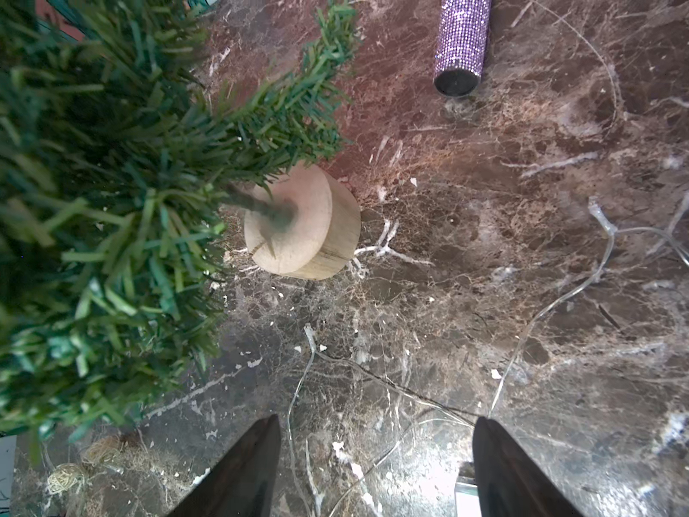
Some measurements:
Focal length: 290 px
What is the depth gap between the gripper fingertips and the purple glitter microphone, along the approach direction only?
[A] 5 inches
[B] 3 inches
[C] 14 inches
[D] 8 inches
[D] 8 inches
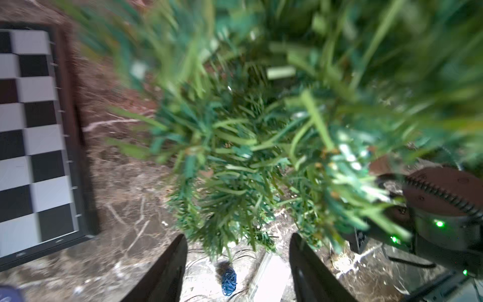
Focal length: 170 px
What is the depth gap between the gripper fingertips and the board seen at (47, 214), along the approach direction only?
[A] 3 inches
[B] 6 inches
[A] 3 inches
